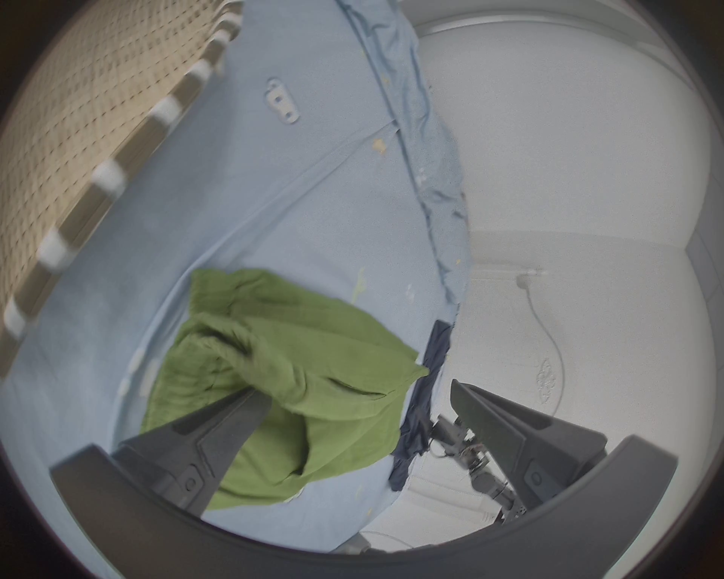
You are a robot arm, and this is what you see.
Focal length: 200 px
Compute the depth of the spot at pixel (308, 253) in camera coordinates. Report lengths in cm. Answer in a sentence.
=> From the viewpoint of this photo, the spot at pixel (308, 253) is 19 cm away.
Depth to the spot at pixel (295, 247), please. Report lengths in cm. Answer in a sentence.
=> The distance between the lens and the spot at pixel (295, 247) is 18 cm.
The spot at pixel (232, 158) is how far from the camera? Report lengths in cm. Answer in a sentence.
=> Looking through the camera, the spot at pixel (232, 158) is about 11 cm away.
Please tell me the depth of the spot at pixel (431, 202) as seen from the camera. Report lengths in cm. Answer in a sentence.
=> The range from the camera to the spot at pixel (431, 202) is 47 cm.
So which is further, the spot at pixel (411, 267) or the spot at pixel (465, 330)? Answer in a sentence.
=> Between the spot at pixel (465, 330) and the spot at pixel (411, 267), the one that lies farther from the camera is the spot at pixel (465, 330).
Along the viewing direction, how far away is the spot at pixel (463, 332)? Report lengths in cm. Answer in a sentence.
=> The scene depth at the spot at pixel (463, 332) is 106 cm.
Please determine how far apart the spot at pixel (431, 202) and the spot at pixel (463, 332) are. Report lengths in cm. Answer in a sentence.
=> As the crow flies, the spot at pixel (431, 202) to the spot at pixel (463, 332) is 86 cm.
